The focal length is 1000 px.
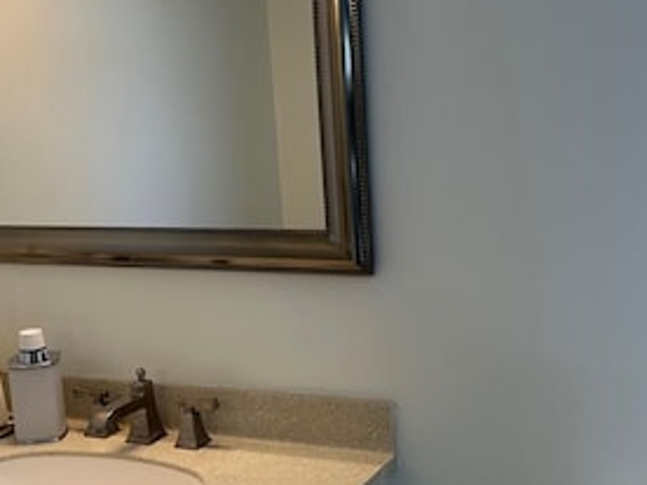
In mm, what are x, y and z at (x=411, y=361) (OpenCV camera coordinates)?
(144, 197, 1655)

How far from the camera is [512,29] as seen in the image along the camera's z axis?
4.91ft

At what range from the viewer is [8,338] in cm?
202

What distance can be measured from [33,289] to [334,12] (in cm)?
84

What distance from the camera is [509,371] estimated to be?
1589 millimetres

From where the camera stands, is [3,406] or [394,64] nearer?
[394,64]

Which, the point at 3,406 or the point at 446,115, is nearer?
the point at 446,115

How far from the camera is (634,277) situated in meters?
1.49

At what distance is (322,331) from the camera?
1.71m

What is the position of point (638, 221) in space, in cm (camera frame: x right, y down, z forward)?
(46, -3, 147)

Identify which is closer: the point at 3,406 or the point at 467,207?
the point at 467,207

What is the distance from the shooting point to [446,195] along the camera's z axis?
158 cm

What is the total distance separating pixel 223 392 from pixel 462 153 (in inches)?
24.2

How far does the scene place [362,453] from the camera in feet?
5.56

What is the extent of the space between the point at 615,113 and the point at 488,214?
240mm

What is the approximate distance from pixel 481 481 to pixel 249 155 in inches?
26.1

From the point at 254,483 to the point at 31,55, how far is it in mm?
892

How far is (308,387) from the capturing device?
174 centimetres

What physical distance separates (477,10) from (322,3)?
25 cm

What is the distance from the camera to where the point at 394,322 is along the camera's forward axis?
65.2 inches

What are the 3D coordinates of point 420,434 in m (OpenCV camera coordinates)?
(0.16, 0.32, 1.67)
